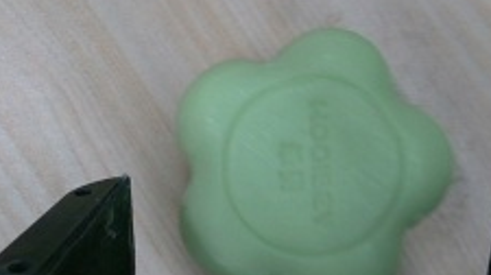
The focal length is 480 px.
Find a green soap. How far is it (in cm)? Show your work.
Pixel: (319, 156)
Edges: (190, 166), (450, 166)
Apparent size = 450 - 190 = 260 px
Actual size ~ 5.7 cm
Distance from the camera = focal length * actual size / apparent size = 480 * 5.7 / 260 = 10.5 cm
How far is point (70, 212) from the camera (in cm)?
7.8
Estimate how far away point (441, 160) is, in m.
0.105
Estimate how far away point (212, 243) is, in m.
0.102
